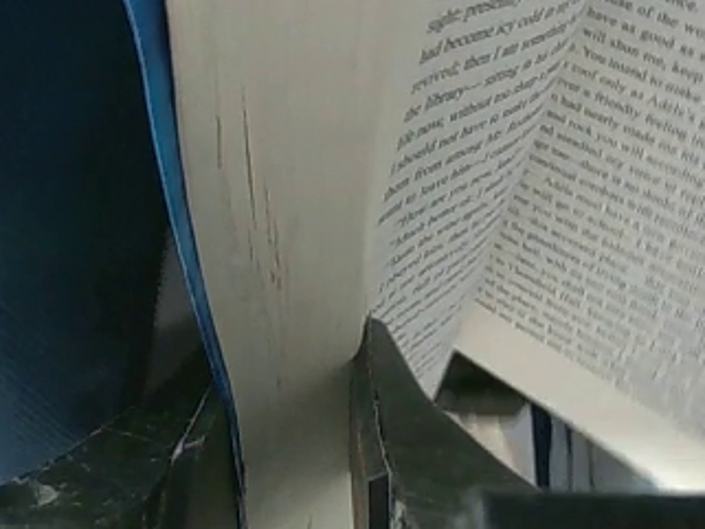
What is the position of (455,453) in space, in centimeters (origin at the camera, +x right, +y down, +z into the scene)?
(1.0, 1.9, 8.7)

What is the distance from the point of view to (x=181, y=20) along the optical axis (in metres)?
0.08

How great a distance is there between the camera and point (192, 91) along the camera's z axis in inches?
3.48

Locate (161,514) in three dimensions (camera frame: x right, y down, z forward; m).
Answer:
(-0.015, 0.019, 0.066)

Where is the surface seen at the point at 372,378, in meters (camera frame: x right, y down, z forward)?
(0.002, 0.014, 0.111)

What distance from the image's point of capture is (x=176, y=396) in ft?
0.34

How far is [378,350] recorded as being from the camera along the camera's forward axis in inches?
4.88

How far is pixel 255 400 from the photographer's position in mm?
112

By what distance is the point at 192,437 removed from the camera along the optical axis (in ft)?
0.30

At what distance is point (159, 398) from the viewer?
0.10 meters

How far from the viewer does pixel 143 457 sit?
3.33 inches

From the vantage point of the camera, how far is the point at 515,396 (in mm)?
464
